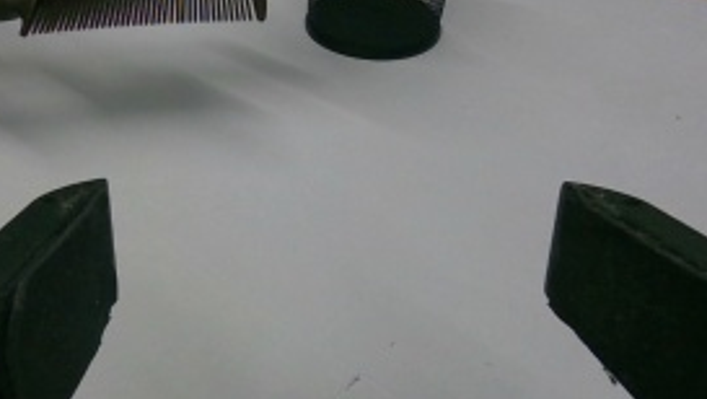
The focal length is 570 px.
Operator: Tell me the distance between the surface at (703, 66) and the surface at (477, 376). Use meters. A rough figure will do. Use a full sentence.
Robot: As the crow flies, the surface at (703, 66) to the surface at (477, 376) is 0.26m.
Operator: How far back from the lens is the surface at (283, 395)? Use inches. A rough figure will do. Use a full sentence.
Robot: In this image, the depth of the surface at (283, 395) is roughly 7in.
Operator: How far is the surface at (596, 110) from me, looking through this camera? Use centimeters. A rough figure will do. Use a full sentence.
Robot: Looking through the camera, the surface at (596, 110) is about 30cm away.
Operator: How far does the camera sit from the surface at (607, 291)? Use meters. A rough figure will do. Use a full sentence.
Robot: The surface at (607, 291) has a depth from the camera of 0.09m.
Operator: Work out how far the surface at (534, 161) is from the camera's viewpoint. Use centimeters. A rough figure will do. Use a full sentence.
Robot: The camera is separated from the surface at (534, 161) by 27cm.
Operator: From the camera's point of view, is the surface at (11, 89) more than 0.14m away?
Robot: Yes.
